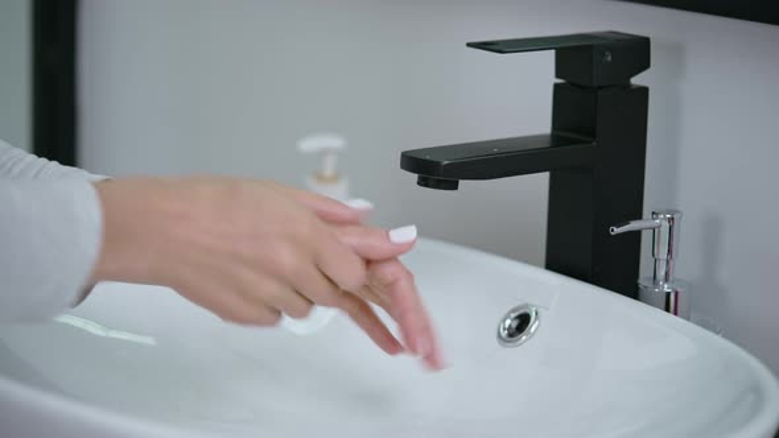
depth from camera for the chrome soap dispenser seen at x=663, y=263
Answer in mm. 1273 millimeters
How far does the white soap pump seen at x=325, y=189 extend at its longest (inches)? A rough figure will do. 6 inches
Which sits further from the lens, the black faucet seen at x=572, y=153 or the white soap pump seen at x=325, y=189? the white soap pump
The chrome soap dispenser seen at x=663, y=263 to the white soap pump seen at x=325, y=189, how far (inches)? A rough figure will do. 12 inches
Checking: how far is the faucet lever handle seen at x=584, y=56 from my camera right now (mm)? 1259 millimeters
